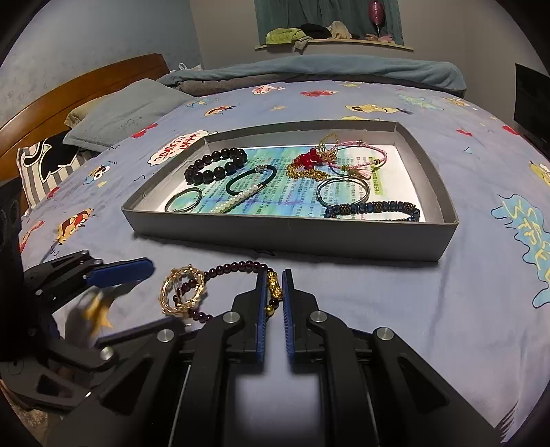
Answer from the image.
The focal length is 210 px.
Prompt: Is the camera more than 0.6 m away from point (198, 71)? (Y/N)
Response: Y

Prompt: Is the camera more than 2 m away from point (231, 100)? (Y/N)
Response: N

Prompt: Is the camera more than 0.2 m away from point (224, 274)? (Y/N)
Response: N

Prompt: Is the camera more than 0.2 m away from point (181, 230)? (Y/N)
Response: N

